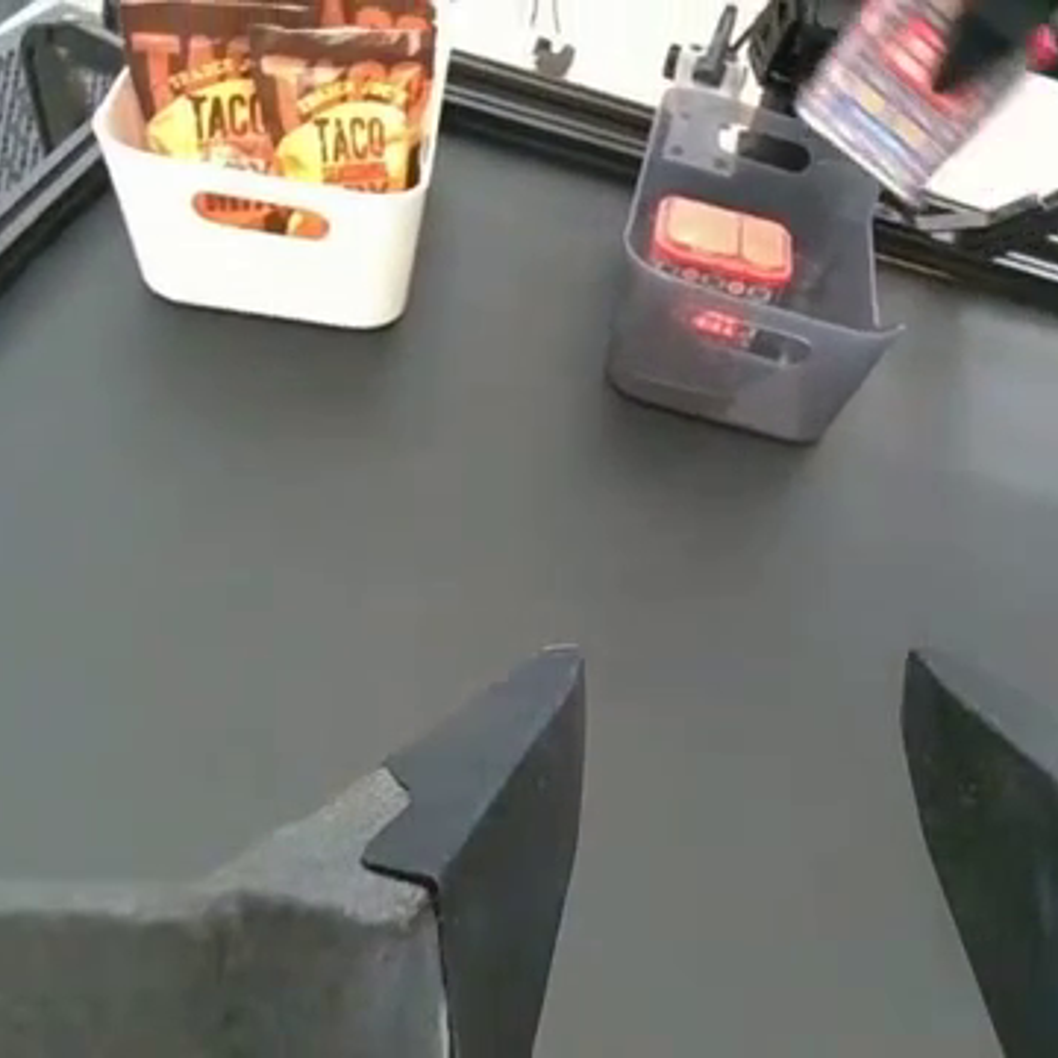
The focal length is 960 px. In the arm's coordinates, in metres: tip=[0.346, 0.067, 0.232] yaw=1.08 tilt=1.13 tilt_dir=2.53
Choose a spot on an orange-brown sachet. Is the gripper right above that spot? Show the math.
Orange-brown sachet: pixel (345, 77)
Spot straight below the gripper: below the picture
Gap right in the picture ≈ -0.128 m
Gap up in the picture ≈ 0.378 m
Picture right, in the arm's axes = (cos(yaw), sin(yaw)) = (cos(1.08), sin(1.08)) = (0.471, 0.882)
Picture up, in the arm's axes = (-sin(yaw), cos(yaw)) = (-0.882, 0.471)
Move = gap right × picture right + gap up × picture up = -0.128 × (0.471, 0.882) + 0.378 × (-0.882, 0.471) = (-0.394, 0.065) m
New position = tip + move = (0.346, 0.067) + (-0.394, 0.065) = (-0.048, 0.132) m
Distance to move = √((-0.394)² + 0.065²) = 0.399 m
Lined up (within 0.02 m)? 0.399 ≥ 0.02, so no
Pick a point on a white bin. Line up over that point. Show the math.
White bin: pixel (327, 280)
Spot straight below the gripper: below the picture
Gap right in the picture ≈ -0.125 m
Gap up in the picture ≈ 0.327 m
Picture right, in the arm's axes = (cos(yaw), sin(yaw)) = (cos(1.08), sin(1.08)) = (0.471, 0.882)
Picture up, in the arm's axes = (-sin(yaw), cos(yaw)) = (-0.882, 0.471)
Move = gap right × picture right + gap up × picture up = -0.125 × (0.471, 0.882) + 0.327 × (-0.882, 0.471) = (-0.347, 0.044) m
New position = tip + move = (0.346, 0.067) + (-0.347, 0.044) = (-0.001, 0.111) m
Distance to move = √((-0.347)² + 0.044²) = 0.350 m
Lined up to begin with (within 0.02 m)? 0.350 ≥ 0.02, so no
